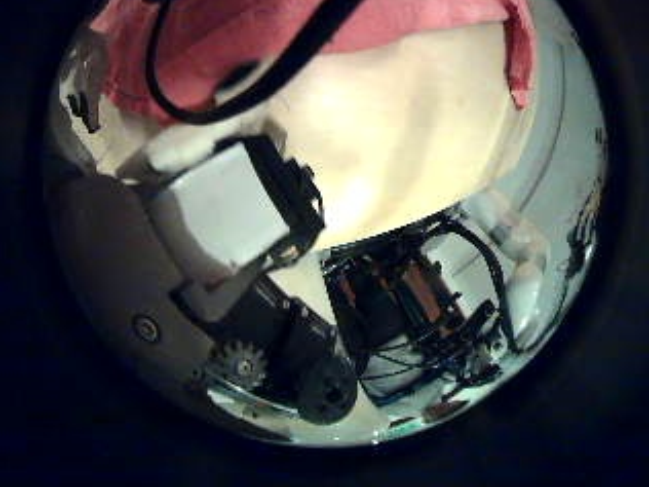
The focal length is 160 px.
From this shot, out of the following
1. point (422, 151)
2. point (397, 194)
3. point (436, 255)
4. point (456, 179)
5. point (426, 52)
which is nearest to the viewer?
point (426, 52)

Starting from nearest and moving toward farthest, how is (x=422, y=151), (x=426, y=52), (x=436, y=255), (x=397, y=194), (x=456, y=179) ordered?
1. (x=426, y=52)
2. (x=422, y=151)
3. (x=397, y=194)
4. (x=456, y=179)
5. (x=436, y=255)

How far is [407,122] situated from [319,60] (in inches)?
2.65

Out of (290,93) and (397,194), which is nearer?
(290,93)

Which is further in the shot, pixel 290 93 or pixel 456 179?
pixel 456 179

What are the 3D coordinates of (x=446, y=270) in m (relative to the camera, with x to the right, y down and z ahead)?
(1.142, 0.391, 1.365)

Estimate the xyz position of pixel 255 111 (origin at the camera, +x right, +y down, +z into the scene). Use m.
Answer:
(-0.032, -0.053, 0.047)

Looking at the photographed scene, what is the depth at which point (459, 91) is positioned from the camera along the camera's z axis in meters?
0.051

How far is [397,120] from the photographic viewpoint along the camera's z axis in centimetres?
6.5

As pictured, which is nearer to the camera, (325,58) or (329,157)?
(325,58)

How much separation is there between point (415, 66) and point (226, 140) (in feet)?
0.366

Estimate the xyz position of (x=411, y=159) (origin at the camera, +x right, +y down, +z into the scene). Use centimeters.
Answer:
(6.9, -5.7, 9.7)

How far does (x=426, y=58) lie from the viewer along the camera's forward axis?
32mm

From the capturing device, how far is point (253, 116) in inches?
1.90

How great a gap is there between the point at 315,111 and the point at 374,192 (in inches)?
3.16

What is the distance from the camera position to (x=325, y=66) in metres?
0.035

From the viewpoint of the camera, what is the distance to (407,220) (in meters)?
0.184

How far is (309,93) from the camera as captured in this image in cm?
4.5

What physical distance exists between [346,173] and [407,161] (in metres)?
0.052

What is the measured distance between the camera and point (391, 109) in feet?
0.193

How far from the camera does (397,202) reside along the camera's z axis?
0.140 m

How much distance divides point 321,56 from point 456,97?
11.0 centimetres

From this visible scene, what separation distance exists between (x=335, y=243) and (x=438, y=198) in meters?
0.139
